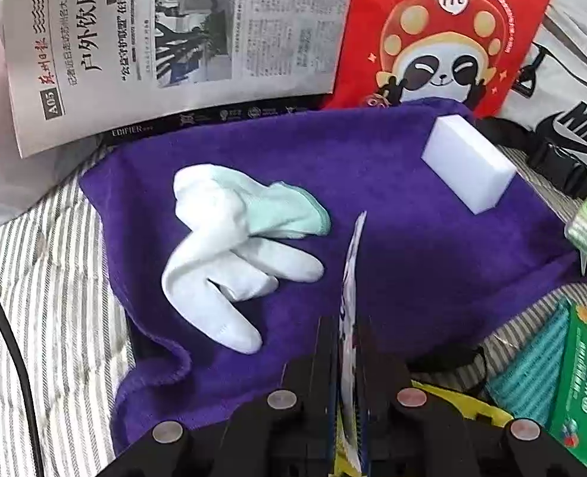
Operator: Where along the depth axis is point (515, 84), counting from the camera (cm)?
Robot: 34.5 centimetres
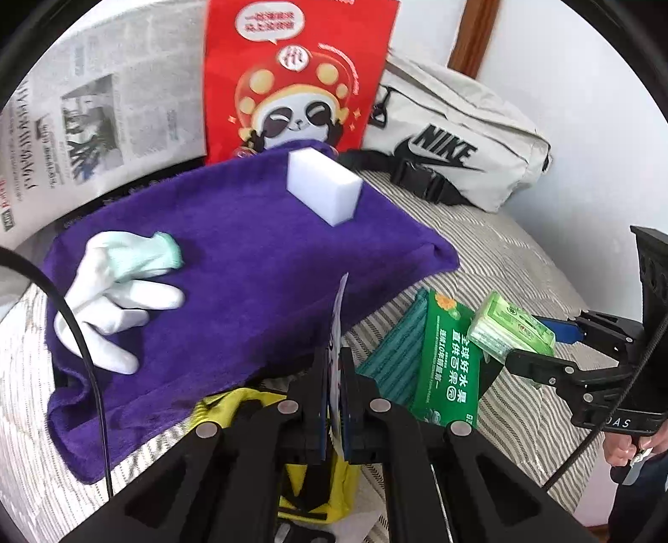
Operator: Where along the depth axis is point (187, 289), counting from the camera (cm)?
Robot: 18.4 centimetres
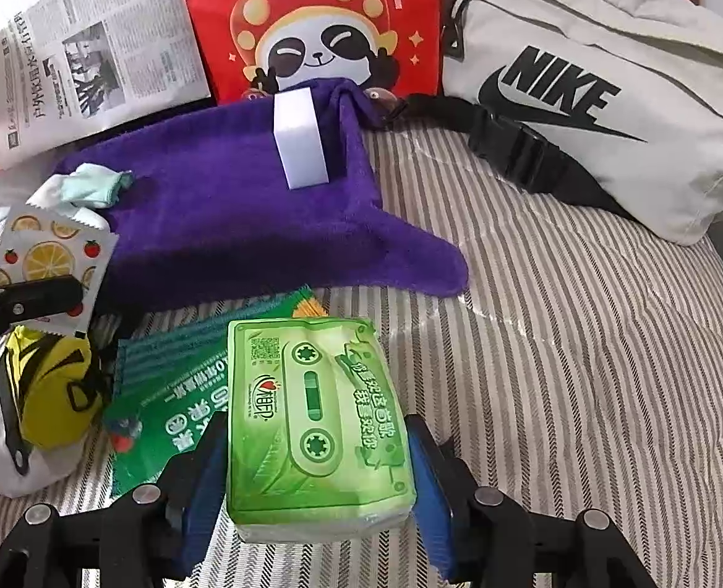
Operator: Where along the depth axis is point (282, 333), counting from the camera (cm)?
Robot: 12.0 centimetres
